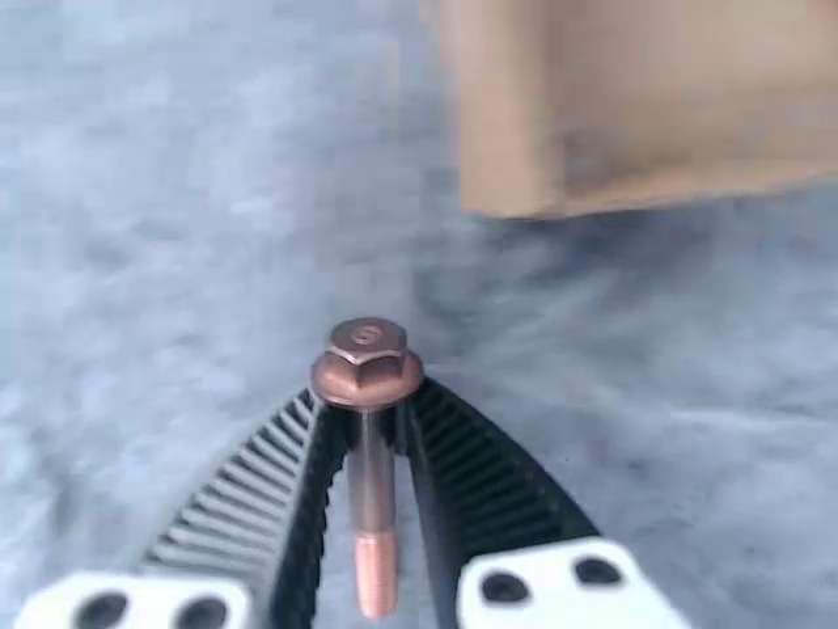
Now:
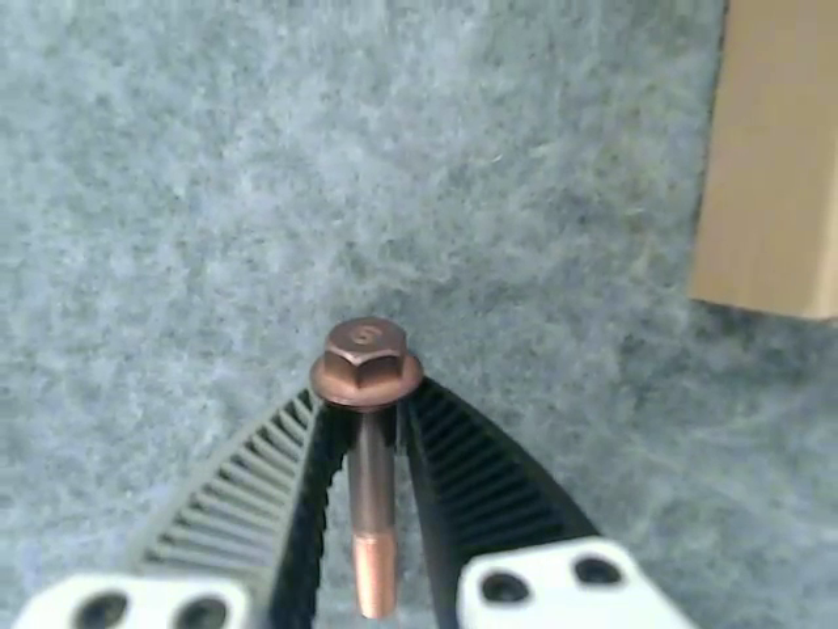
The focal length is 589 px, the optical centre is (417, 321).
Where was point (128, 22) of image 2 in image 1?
out of view
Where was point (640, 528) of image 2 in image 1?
hidden
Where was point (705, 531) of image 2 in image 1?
[566, 447]
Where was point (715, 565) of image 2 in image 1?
[586, 478]
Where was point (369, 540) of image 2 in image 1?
moved
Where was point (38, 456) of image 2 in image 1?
out of view
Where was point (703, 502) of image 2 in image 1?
[556, 419]
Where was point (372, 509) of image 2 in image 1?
moved
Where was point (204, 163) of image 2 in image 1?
out of view
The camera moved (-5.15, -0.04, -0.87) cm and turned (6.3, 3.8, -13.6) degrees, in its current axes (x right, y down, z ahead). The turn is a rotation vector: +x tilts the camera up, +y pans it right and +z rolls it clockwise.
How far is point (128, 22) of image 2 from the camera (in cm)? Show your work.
Same point in image 1: out of view, so can't triangulate
Estimated depth ≈ 11.7 cm
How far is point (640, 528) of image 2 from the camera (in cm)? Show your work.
Same point in image 1: hidden, so can't triangulate
Estimated depth ≈ 13.7 cm
